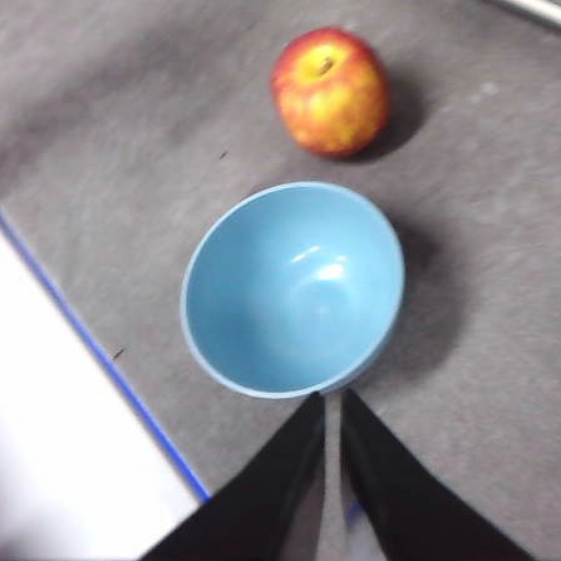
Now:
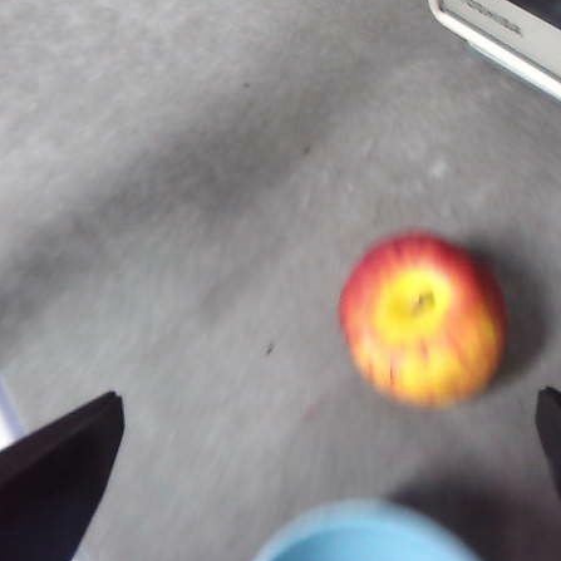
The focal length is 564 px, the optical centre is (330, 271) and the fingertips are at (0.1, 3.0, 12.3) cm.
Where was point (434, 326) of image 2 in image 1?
[333, 73]
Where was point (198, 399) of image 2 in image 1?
[167, 194]
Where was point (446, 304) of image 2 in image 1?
[341, 60]
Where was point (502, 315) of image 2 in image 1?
[381, 73]
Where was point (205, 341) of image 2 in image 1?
[172, 158]
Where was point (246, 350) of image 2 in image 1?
[204, 159]
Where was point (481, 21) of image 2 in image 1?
out of view
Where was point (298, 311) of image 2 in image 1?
[244, 129]
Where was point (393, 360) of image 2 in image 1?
[306, 99]
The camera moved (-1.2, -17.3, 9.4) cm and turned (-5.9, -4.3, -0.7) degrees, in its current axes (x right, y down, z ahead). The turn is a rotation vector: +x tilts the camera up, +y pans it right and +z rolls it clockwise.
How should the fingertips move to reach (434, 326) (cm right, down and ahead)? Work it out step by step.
Match in image 1: (333, 73)
Lens distortion: small
Corrected for the turn = (333, 73) rotated by (5.9, 4.3, 0.7) degrees = (379, 5)
Disparity in y = 5 − 326 = -321 px
Pixels from centre = 5 − 271 = -266 px
Depth = (focal length × move down − pixels from centre × move ahead) ÷ disparity = (564 × (-17.3) − (-266) × 9.4) ÷ (-321) = (-9757.2 − (-2500.4)) ÷ (-321) = -7256.8 ÷ (-321) = 22.6 cm
Right of the camera = (x − centre x) × depth ÷ focal length = (434 − 330) × 22.6 ÷ 564 = 4.2 cm
Down from the camera = (y − centre y) × depth ÷ focal length = (326 − 271) × 22.6 ÷ 564 = 2.2 cm
Offset = (right, down, depth) − fingertips = (4.2, 2.2, 22.6) − (0.1, 3.0, 12.3) = (4.1, -0.8, 10.3) cm
Would the fingertips close on that exact spot? no
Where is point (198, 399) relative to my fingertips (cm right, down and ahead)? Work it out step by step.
Match in image 1: (167, 194)
Lens distortion: small
Corrected for the turn = (167, 194) rotated by (5.9, 4.3, 0.7) degrees = (211, 134)
Disparity in y = 134 − 399 = -265 px
Pixels from centre = 134 − 271 = -137 px
Depth = (focal length × move down − pixels from centre × move ahead) ÷ disparity = (564 × (-17.3) − (-137) × 9.4) ÷ (-265) = (-9757.2 − (-1287.8)) ÷ (-265) = -8469.4 ÷ (-265) = 32.0 cm
Right of the camera = (x − centre x) × depth ÷ focal length = (198 − 330) × 32.0 ÷ 564 = -7.5 cm
Down from the camera = (y − centre y) × depth ÷ focal length = (399 − 271) × 32.0 ÷ 564 = 7.3 cm
Offset = (right, down, depth) − fingertips = (-7.5, 7.3, 32.0) − (0.1, 3.0, 12.3) = (-7.6, 4.3, 19.7) cm
Would the fingertips close on that exact spot? no
